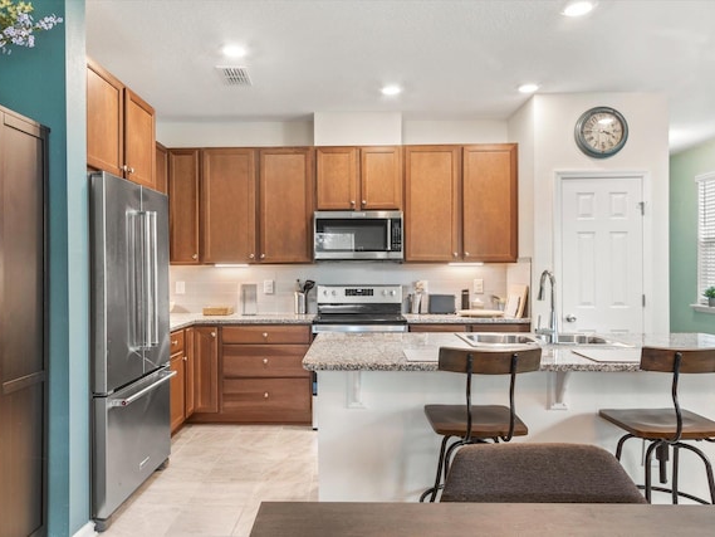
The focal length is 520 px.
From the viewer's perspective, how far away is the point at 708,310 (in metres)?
5.48

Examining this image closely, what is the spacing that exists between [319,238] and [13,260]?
8.51 ft

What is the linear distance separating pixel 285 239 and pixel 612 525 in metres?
3.73

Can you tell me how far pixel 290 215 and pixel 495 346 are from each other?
2480 millimetres

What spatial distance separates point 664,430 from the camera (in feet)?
6.93

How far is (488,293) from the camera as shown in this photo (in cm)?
486

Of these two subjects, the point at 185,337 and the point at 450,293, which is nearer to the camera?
the point at 185,337

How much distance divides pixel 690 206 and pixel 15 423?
6.53m

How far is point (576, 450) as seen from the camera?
50.0 inches

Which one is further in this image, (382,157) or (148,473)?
(382,157)

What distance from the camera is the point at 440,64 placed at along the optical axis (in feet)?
11.6

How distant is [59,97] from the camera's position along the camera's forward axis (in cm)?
229

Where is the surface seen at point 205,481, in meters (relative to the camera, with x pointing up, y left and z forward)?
(-1.29, 0.93, 3.14)

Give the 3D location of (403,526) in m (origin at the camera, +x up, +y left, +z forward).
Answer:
(-0.50, -0.09, 1.01)

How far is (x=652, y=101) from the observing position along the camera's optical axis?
411 cm

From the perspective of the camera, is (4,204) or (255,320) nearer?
(4,204)

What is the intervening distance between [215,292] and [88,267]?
2382 millimetres

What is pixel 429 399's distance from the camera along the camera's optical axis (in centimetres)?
244

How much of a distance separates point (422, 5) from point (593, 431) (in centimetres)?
229

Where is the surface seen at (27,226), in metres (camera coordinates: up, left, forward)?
(0.18, 1.40, 2.17)

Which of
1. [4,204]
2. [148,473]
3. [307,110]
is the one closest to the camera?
[4,204]

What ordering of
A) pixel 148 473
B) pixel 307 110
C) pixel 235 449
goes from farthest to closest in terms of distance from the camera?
pixel 307 110 → pixel 235 449 → pixel 148 473

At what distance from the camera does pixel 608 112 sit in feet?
13.4
